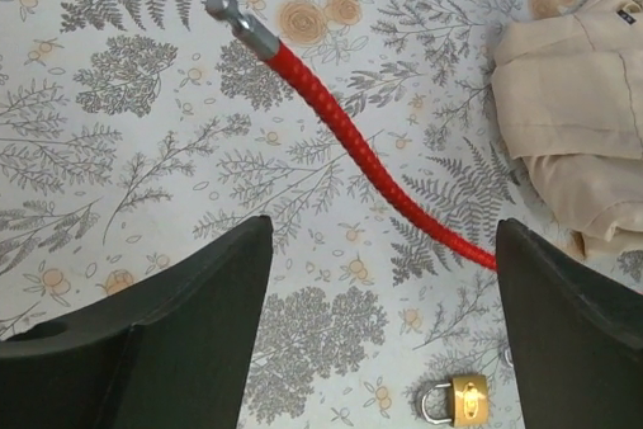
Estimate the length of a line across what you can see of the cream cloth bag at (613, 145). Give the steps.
Physical size ≈ 23.7 cm
Endpoints: (579, 10), (639, 248)
Size in the image = √((639 − 579)² + (248 − 10)²) = 245 px
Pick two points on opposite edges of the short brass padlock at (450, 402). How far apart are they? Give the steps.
Physical size ≈ 5.5 cm
Endpoints: (419, 405), (488, 399)
Size in the image = √((488 − 419)² + (405 − 399)²) = 69 px
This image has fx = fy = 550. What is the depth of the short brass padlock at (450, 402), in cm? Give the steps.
Distance = focal length × physical size / size in the image = 550 × 5.5 / 69 = 43.8 cm
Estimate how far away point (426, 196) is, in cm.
46.0
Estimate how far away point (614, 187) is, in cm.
45.0
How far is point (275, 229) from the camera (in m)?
0.401
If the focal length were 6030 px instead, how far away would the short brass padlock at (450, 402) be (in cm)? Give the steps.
Distance = focal length × physical size / size in the image = 6030 × 5.5 / 69 = 480.7 cm
